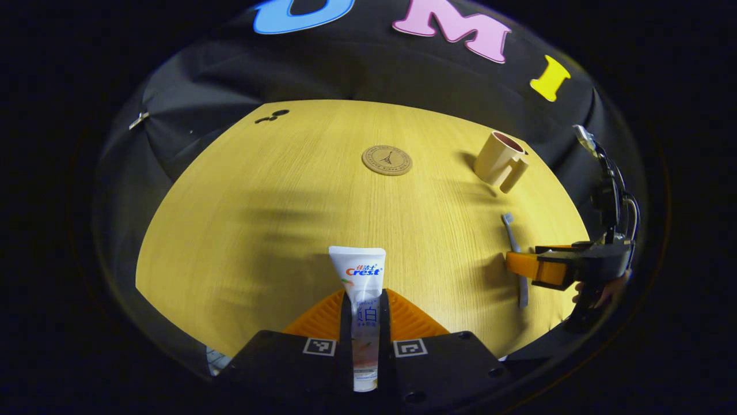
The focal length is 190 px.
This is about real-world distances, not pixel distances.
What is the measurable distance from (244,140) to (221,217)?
0.246 meters

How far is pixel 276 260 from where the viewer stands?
0.619 feet

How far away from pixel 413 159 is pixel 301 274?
0.295 metres

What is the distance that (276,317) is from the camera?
5.77 inches

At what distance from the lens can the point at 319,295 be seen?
0.563ft

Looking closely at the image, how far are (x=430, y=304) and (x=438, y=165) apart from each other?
0.285m

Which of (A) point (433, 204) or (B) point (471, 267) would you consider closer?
(B) point (471, 267)

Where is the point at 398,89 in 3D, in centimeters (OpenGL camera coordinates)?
(9.0, 43.4, -45.7)

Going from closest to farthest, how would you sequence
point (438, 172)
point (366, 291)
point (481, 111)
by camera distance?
point (366, 291)
point (438, 172)
point (481, 111)

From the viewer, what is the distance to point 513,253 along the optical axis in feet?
0.644

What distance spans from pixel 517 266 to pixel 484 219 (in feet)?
0.365

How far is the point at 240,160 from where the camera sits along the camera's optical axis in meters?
0.289

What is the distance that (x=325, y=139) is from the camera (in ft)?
1.155

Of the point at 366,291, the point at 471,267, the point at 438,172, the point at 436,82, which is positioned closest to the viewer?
the point at 366,291

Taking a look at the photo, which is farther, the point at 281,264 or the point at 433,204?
the point at 433,204

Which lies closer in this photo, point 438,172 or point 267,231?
point 267,231

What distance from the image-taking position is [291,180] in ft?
0.885

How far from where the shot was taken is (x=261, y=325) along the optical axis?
0.446ft

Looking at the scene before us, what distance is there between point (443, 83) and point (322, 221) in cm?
56.6

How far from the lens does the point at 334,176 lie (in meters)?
0.286

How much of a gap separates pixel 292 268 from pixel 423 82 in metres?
0.620

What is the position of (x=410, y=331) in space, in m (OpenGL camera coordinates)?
(0.023, -0.077, -0.082)

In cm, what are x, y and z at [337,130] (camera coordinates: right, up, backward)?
(-7.4, 20.9, -38.0)
